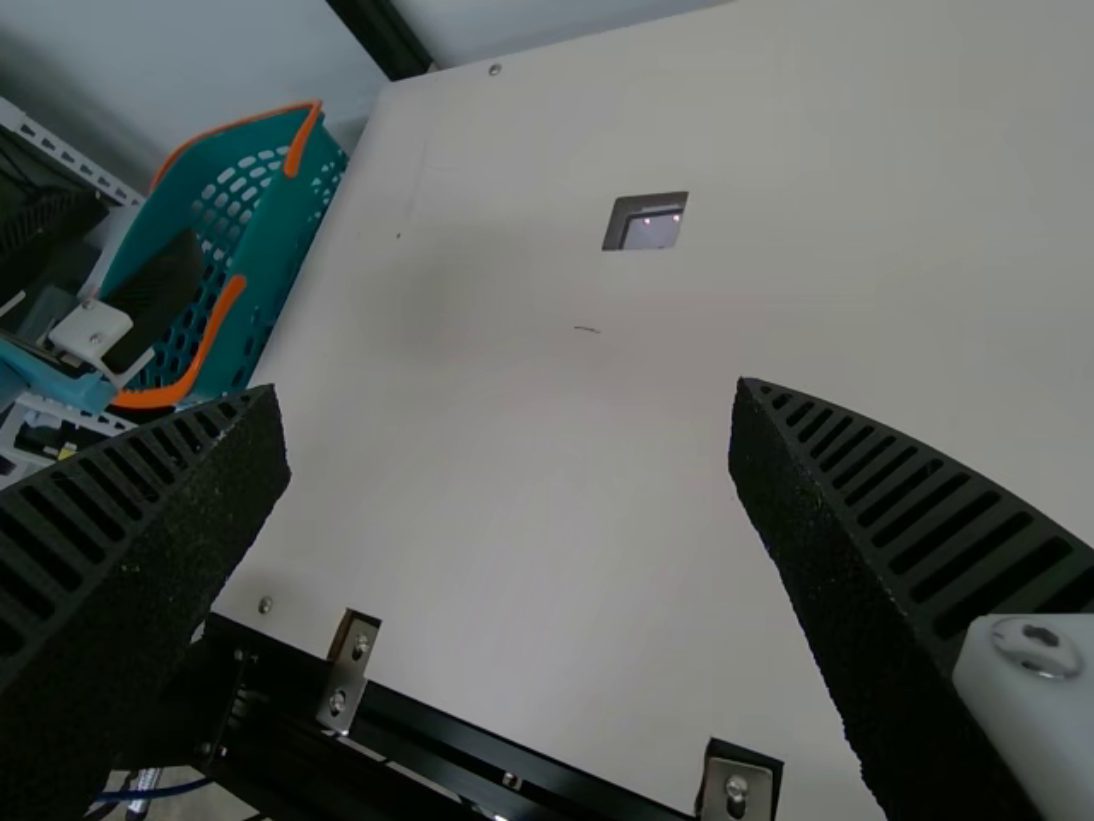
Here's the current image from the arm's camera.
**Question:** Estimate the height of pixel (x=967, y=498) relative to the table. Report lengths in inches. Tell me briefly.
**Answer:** Relative to the table, the height of pixel (x=967, y=498) is 12.2 inches.

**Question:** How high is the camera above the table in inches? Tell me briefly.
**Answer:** The lens's height over the table is 15.7 inches.

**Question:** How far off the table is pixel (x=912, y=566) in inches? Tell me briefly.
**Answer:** Pixel (x=912, y=566) is 12.3 inches above the table.

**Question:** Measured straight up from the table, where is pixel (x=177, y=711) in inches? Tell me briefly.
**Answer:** Pixel (x=177, y=711) is 1.5 inches above the table.

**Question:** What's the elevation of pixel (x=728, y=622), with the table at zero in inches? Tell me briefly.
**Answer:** Measured up from the table, pixel (x=728, y=622) is at 0.0 inches.

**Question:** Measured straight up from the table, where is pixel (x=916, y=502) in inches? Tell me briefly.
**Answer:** Measured up from the table, pixel (x=916, y=502) is at 12.2 inches.

